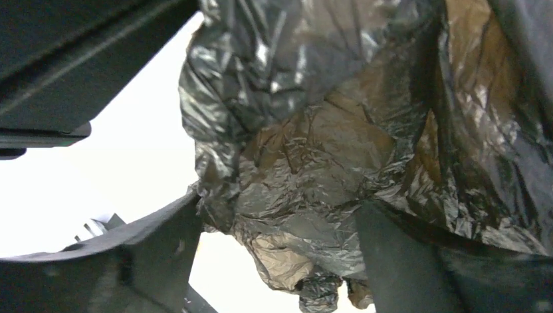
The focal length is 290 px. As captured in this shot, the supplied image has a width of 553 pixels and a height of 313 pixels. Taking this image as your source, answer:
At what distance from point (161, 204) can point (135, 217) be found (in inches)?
2.62

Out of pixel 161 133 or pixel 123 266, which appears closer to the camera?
pixel 123 266

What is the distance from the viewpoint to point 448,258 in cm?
6.5

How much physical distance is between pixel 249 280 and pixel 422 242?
15.39 inches

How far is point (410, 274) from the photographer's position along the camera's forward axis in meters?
0.084

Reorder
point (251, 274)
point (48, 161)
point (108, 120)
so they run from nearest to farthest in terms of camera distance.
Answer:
point (251, 274) → point (48, 161) → point (108, 120)

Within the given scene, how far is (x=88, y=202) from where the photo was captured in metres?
0.619

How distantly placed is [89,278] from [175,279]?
2.07 inches

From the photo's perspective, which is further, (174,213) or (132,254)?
(174,213)

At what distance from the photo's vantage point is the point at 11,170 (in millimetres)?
500

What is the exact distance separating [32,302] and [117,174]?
67.4cm

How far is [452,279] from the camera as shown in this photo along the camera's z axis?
6.4 cm

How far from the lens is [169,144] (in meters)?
0.652

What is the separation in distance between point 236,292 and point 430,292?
40.1cm

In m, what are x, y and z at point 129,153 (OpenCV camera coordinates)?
(-0.334, -0.007, 0.653)

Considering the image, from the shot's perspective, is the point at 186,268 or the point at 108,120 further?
the point at 108,120

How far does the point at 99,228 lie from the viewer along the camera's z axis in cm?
61.3

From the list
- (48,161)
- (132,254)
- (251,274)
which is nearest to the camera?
(132,254)

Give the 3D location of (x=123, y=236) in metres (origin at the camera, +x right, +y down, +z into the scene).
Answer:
(-0.046, 0.024, 0.086)

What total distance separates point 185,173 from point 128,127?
0.584ft

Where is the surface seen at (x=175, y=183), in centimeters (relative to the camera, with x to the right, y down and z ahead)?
(-20.3, 5.5, 58.1)

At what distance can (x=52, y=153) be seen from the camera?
0.539 m

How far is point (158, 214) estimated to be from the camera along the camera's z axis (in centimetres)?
10.6
